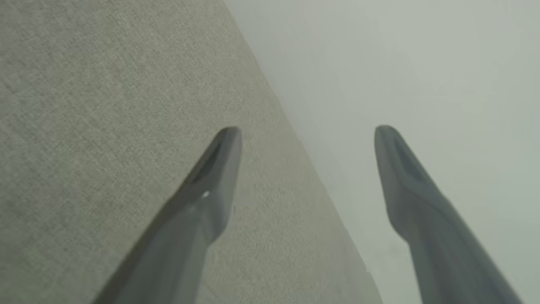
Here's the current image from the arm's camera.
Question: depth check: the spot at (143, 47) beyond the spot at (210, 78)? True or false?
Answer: false

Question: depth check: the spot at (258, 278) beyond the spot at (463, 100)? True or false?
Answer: false

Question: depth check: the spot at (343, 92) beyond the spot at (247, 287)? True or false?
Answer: true

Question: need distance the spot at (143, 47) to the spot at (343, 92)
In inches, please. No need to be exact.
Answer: 19

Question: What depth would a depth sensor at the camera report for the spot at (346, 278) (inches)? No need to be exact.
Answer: 19

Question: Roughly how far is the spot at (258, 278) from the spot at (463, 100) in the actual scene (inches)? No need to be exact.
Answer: 21

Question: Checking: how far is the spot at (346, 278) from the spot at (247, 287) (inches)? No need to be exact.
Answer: 10

